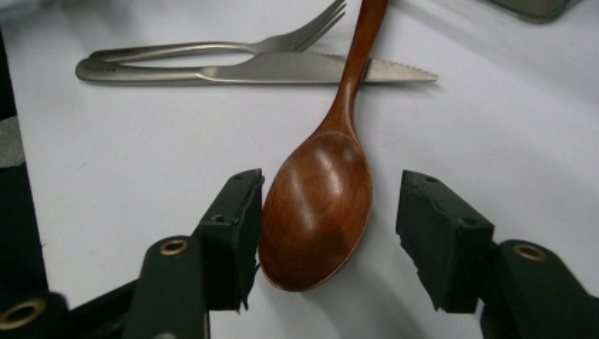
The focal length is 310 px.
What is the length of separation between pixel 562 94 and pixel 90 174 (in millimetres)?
234

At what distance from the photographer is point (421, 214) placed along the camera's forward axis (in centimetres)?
8.1

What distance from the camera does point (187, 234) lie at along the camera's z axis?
0.135 meters

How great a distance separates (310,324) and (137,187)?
4.35 inches

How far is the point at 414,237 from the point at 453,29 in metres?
0.132

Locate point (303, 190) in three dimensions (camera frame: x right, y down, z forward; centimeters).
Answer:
(0.2, 0.7, 11.1)

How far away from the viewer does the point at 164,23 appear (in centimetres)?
23.3

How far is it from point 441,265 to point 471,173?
2.58 inches

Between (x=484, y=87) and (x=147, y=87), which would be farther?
(x=147, y=87)

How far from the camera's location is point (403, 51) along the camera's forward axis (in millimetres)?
163

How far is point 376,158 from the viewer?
0.444ft

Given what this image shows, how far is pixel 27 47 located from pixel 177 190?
0.231 meters

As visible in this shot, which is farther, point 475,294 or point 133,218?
point 133,218

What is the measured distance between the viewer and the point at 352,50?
15.8 centimetres

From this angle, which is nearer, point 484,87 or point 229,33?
point 484,87

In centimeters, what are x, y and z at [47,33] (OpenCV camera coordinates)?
(-21.7, -11.7, 26.6)

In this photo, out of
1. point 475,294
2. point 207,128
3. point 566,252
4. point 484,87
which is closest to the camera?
point 475,294

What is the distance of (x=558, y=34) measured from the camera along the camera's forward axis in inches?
5.74

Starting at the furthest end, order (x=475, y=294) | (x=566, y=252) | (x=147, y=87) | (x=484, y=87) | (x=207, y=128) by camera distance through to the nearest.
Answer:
(x=147, y=87) → (x=207, y=128) → (x=484, y=87) → (x=566, y=252) → (x=475, y=294)

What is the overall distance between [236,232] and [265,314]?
60 millimetres

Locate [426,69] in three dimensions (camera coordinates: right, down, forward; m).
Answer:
(0.063, -0.050, 0.154)

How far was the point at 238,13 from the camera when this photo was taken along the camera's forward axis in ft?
0.711

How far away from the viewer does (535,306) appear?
0.164ft
